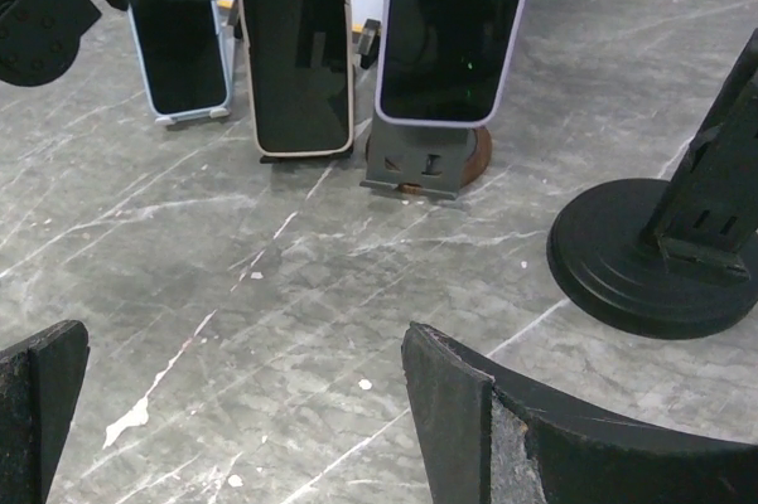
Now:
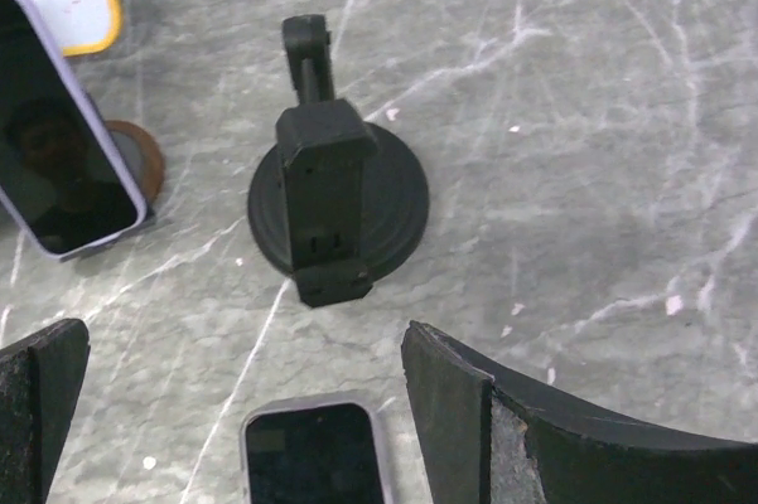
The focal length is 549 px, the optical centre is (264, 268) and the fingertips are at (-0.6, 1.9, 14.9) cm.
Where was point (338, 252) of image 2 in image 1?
[719, 239]
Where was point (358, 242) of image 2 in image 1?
[745, 241]
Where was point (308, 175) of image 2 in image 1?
[756, 135]
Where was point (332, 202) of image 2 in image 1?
out of view
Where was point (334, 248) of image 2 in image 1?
[719, 233]
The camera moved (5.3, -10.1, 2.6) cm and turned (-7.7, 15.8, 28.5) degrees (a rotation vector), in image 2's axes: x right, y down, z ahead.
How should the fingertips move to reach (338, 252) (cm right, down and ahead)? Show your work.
In image 1: (719, 239)
Lens distortion: small
With the camera's turn undone = (719, 239) rotated by (7.7, -15.8, -28.5) degrees = (449, 21)
Parallax in y = 21 - 252 = -231 px
Pixels from centre = 21 - 268 = -247 px
Depth = (focal length · move down - pixels from centre · move ahead) / parallax = (549 · (-10.1) - (-247) · 2.6) / (-231) = (-5544.9 - (-642.2)) / (-231) = -4902.7 / (-231) = 21.2 cm
Right of the camera = (x - centre x) · depth / focal length = (338 - 264) · 21.2 / 549 = 2.9 cm
Down from the camera = (y - centre y) · depth / focal length = (252 - 268) · 21.2 / 549 = -0.6 cm
From the fingertips = (right, down, depth) - fingertips = (2.9, -0.6, 21.2) - (-0.6, 1.9, 14.9) = (3.5, -2.5, 6.3) cm
Between the fingers? no
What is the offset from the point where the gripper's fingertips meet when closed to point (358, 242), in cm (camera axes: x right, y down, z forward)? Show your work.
In image 1: (745, 241)
Lens distortion: small
With the camera's turn undone = (745, 241) rotated by (7.7, -15.8, -28.5) degrees = (467, 14)
Parallax in y = 14 - 242 = -228 px
Pixels from centre = 14 - 268 = -254 px
Depth = (focal length · move down - pixels from centre · move ahead) / parallax = (549 · (-10.1) - (-254) · 2.6) / (-228) = (-5544.9 - (-660.4)) / (-228) = -4884.5 / (-228) = 21.4 cm
Right of the camera = (x - centre x) · depth / focal length = (358 - 264) · 21.4 / 549 = 3.7 cm
Down from the camera = (y - centre y) · depth / focal length = (242 - 268) · 21.4 / 549 = -1.0 cm
From the fingertips = (right, down, depth) - fingertips = (3.7, -1.0, 21.4) - (-0.6, 1.9, 14.9) = (4.3, -2.9, 6.5) cm
Between the fingers? no
